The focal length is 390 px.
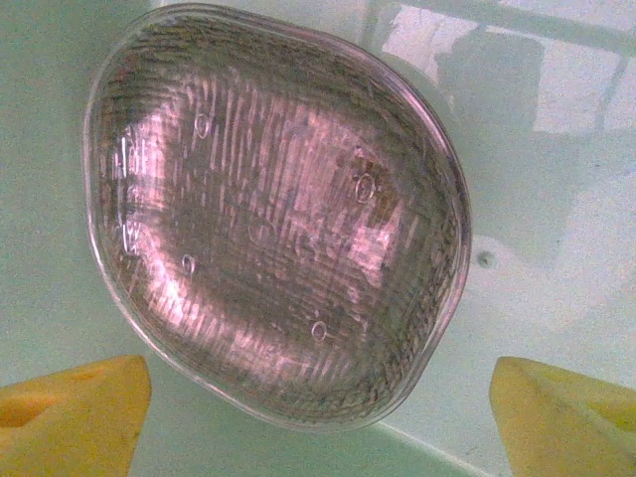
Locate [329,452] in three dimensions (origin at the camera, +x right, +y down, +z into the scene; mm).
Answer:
(6, 100, 182)

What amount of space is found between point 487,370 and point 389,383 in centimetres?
4.3

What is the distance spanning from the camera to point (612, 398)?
0.234ft

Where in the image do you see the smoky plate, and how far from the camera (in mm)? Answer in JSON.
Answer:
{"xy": [278, 209], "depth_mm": 141}

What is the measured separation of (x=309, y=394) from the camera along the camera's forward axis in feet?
0.530

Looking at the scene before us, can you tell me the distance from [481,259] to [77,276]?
176mm

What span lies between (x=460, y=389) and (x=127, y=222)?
6.17 inches

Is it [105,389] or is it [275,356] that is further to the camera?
[275,356]

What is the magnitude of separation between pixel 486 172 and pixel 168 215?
123 mm

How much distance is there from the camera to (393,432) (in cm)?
18.3

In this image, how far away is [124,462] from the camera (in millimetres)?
86

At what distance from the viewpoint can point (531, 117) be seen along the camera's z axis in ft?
0.393

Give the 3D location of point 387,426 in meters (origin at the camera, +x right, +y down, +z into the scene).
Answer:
(0.034, 0.089, 0.184)

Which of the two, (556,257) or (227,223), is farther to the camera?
(227,223)

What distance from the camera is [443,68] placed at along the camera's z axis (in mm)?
123

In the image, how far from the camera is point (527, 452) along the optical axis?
8.1cm

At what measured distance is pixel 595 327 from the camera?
13.5 centimetres
